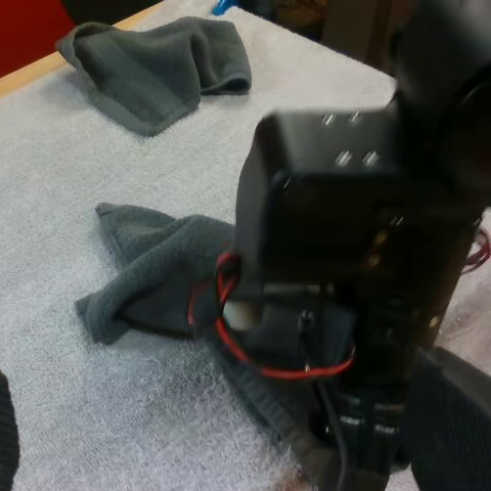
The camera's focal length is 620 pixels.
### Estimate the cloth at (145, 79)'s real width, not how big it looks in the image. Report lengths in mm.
Around 181mm

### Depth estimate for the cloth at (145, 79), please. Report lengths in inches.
Around 26in

